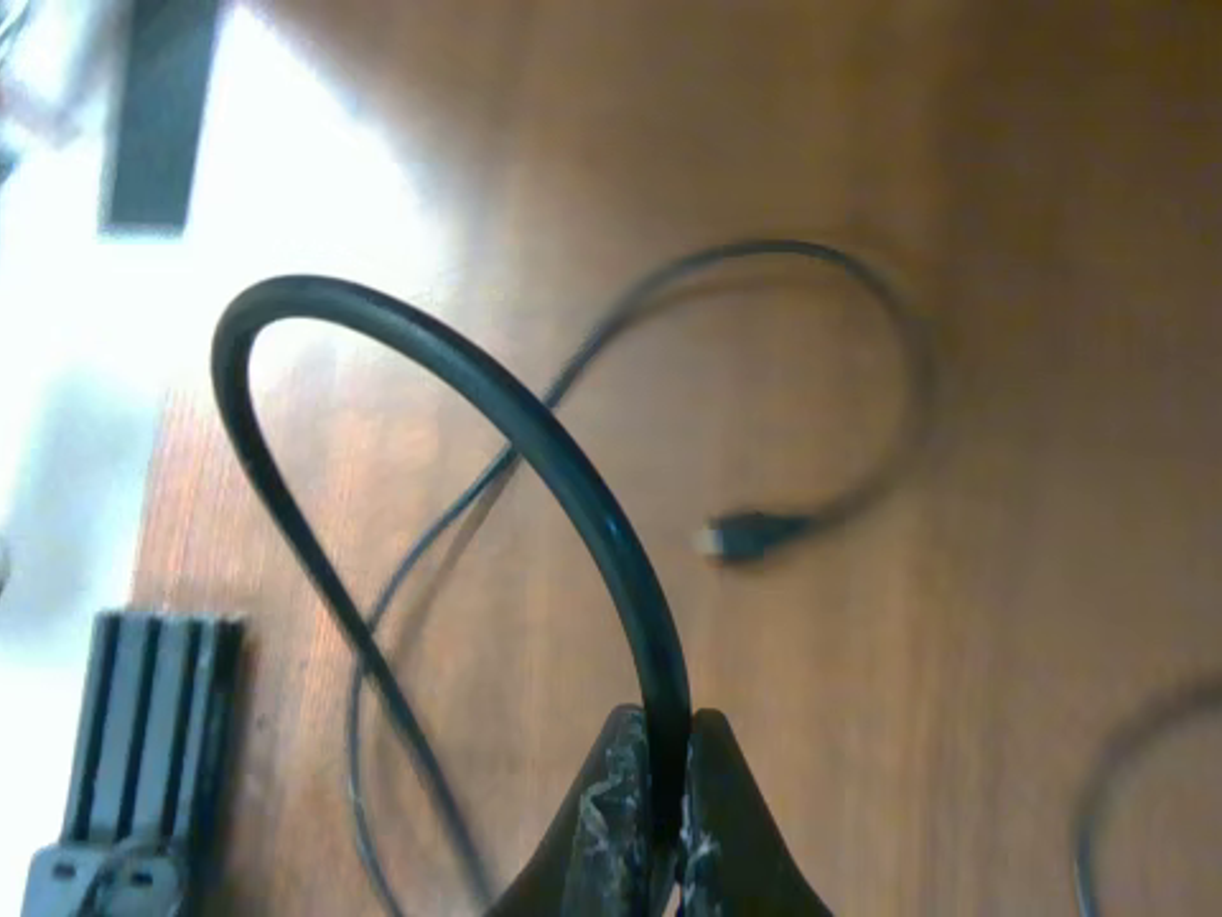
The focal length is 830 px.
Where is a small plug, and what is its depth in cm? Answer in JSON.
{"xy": [742, 536], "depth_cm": 39.6}
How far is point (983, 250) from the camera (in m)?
0.413
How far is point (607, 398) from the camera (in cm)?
40.9
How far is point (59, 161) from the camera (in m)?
0.443
